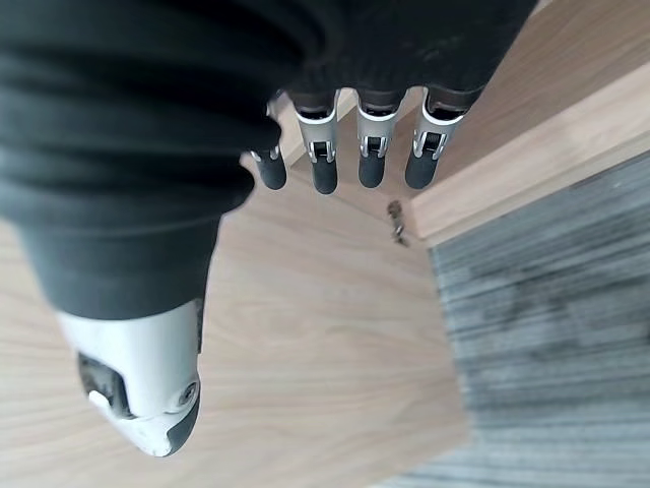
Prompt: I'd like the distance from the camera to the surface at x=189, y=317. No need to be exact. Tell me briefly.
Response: 8 cm or so.

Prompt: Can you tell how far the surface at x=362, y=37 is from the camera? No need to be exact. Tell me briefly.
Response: The camera is 7 cm from the surface at x=362, y=37.

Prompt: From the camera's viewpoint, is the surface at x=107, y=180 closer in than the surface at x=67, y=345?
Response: Yes

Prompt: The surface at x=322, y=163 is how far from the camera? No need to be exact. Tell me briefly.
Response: It's about 18 cm away.

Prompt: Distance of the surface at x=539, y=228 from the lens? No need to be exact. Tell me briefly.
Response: Around 64 cm.

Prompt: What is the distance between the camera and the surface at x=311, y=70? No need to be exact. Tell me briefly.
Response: It's roughly 8 cm from the lens.

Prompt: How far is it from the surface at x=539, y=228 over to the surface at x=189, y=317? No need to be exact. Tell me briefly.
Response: 75 cm

